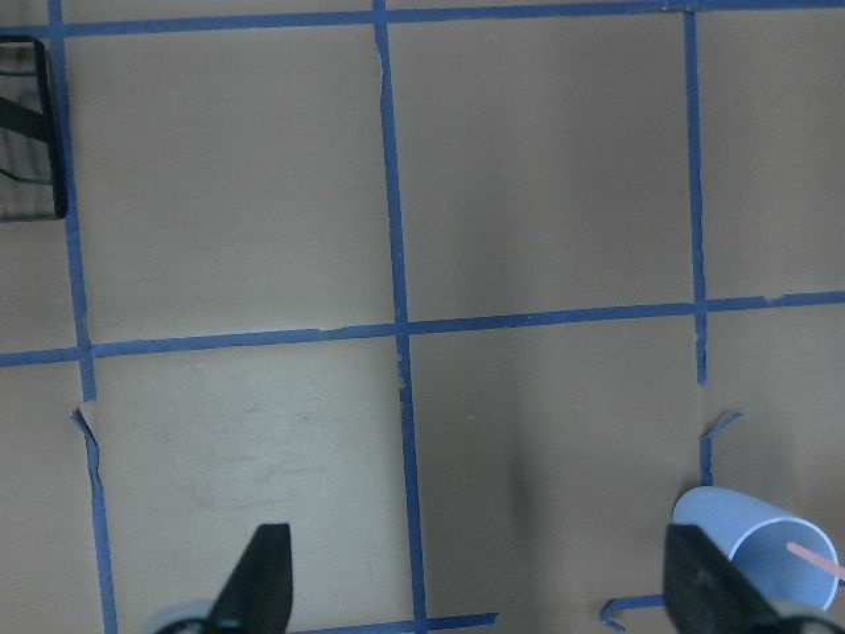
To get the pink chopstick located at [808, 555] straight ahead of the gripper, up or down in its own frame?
down

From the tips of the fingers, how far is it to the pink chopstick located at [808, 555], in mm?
369

